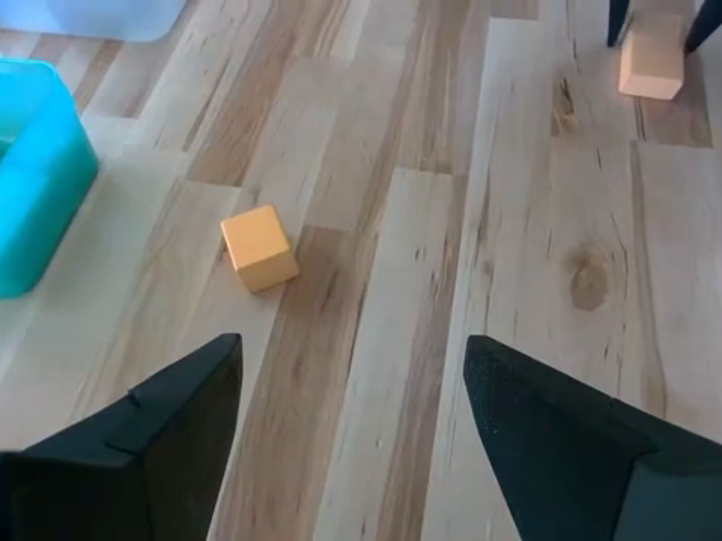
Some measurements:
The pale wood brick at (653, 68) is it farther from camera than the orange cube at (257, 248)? Yes
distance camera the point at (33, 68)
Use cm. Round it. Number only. 26
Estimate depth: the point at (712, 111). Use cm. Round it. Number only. 31
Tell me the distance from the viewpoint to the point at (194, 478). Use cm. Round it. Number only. 7
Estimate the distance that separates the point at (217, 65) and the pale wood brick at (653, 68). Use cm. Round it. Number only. 28
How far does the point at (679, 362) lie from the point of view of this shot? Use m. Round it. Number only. 0.24
